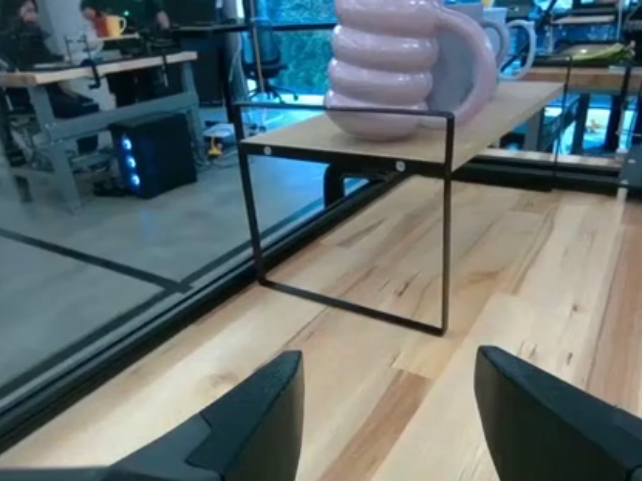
Along the direction of approach, how far does the handle at (x=471, y=31) lie ahead of the tips? No need to be exact. 0.31 m
Along the direction of approach, how far does the lilac mug at (x=385, y=47) lie ahead of the tips? No need to be exact. 0.33 m
From the gripper's perspective, how far above or below its aim is the lilac mug at (x=385, y=47)? No need to be exact. 0.10 m up
Lining up with the handle at (x=471, y=31) — what's the left/right and up/down move for the gripper? No need to be exact. 0.08 m right, then 0.10 m up
